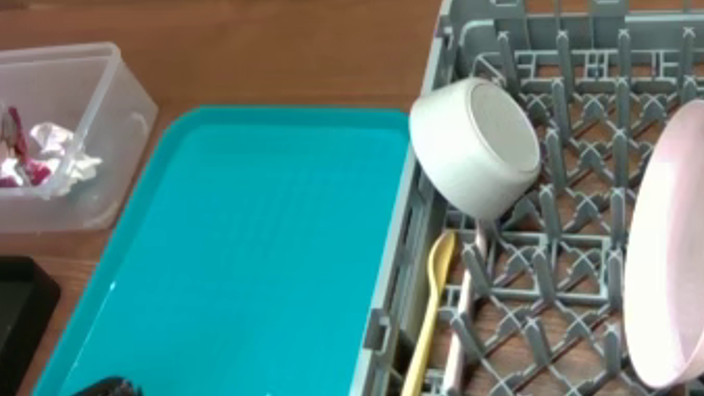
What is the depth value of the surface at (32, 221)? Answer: I'd estimate 76.6 cm.
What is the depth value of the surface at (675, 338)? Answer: I'd estimate 41.2 cm.
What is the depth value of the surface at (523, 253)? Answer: I'd estimate 55.4 cm.
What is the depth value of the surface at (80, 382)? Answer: I'd estimate 65.6 cm.
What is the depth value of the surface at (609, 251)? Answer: I'd estimate 52.6 cm.
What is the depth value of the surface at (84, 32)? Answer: I'd estimate 96.1 cm.
